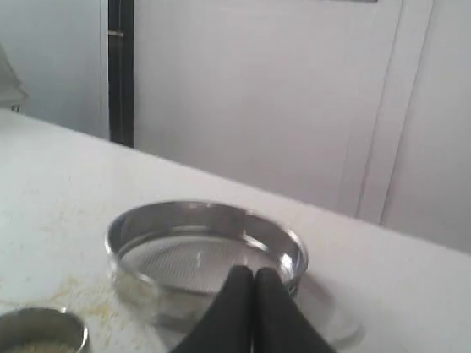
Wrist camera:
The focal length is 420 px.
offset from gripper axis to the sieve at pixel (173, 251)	left by 9 cm / down by 18 cm
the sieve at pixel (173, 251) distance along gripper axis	34 cm
